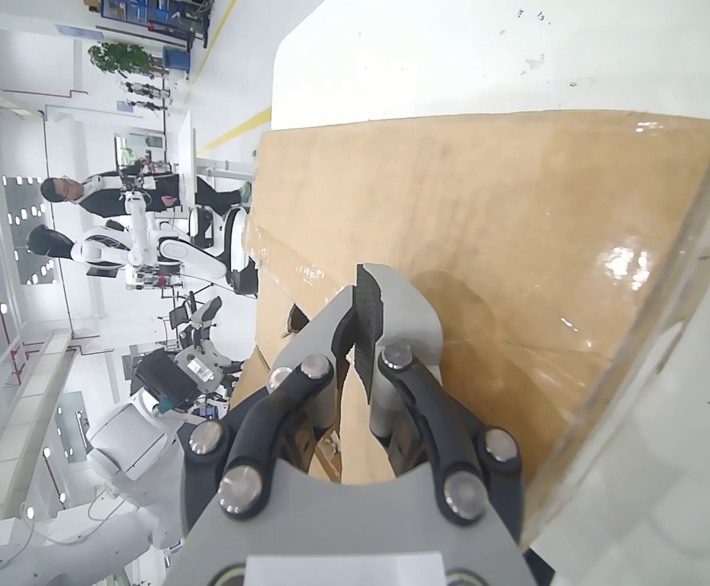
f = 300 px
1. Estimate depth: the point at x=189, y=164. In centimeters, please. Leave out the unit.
180
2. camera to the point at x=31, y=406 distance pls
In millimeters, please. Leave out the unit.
4745
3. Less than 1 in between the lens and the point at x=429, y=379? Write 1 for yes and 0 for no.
0
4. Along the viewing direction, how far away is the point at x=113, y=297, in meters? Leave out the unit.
5.56
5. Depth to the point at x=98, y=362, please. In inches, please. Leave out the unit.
223
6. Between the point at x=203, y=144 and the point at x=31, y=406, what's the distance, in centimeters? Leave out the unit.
519
